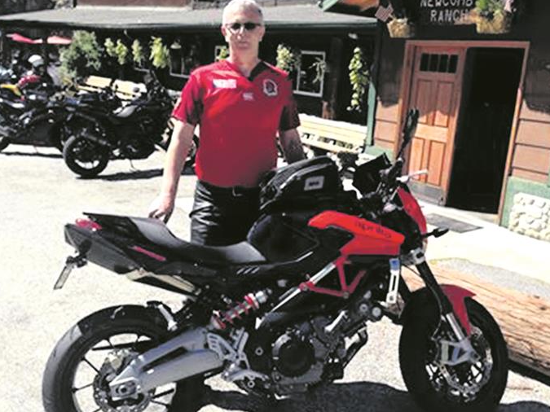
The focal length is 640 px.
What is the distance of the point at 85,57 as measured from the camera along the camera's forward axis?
2083cm

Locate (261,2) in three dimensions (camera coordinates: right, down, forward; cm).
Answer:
(-36, -537, 1702)

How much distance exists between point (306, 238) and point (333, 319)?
17.4 inches

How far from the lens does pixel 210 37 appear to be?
16754 millimetres

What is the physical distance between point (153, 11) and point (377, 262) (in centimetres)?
1942

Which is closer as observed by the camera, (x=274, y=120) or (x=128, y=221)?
(x=128, y=221)

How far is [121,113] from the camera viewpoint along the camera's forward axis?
10510 mm

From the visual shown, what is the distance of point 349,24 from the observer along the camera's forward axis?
10.7m

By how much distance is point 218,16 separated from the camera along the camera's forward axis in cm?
1632

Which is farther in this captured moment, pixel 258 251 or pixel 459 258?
pixel 459 258

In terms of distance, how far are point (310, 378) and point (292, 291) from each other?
45 cm

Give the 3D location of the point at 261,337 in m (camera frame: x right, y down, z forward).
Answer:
(-0.07, 0.64, 3.07)

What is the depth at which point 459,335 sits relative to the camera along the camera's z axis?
328 cm

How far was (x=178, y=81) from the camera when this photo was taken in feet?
60.3

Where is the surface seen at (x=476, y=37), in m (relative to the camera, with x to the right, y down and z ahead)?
(2.55, -2.13, 8.08)

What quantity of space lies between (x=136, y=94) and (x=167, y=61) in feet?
18.4

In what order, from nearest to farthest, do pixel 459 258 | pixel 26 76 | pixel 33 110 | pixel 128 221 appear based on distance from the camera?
pixel 128 221, pixel 459 258, pixel 33 110, pixel 26 76

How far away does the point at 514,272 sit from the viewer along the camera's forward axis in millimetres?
6247

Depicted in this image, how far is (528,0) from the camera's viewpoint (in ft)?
24.0

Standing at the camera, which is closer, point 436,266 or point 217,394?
point 217,394

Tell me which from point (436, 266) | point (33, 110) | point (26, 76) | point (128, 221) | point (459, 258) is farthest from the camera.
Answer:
point (26, 76)

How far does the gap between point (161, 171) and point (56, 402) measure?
8.32 m

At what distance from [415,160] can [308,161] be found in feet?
21.2
